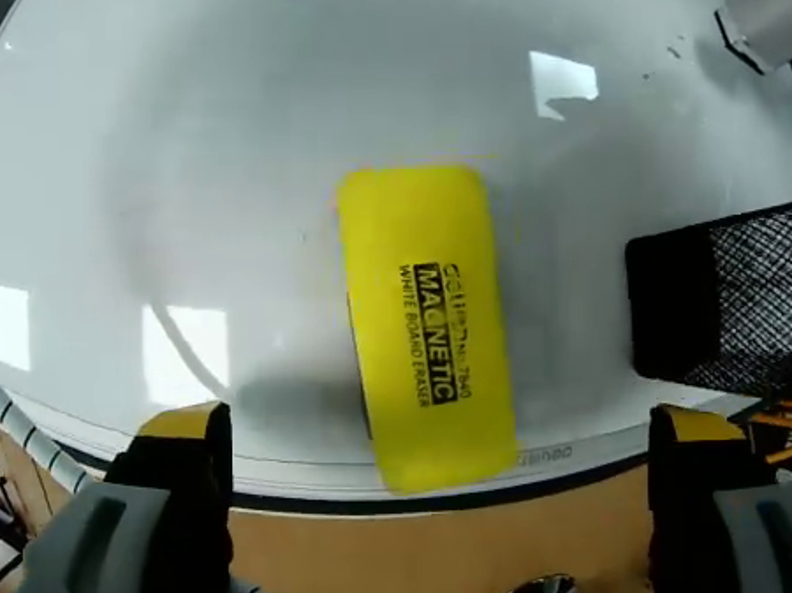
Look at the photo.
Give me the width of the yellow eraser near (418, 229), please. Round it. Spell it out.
Five centimetres
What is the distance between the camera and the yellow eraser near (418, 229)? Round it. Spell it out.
Twelve centimetres
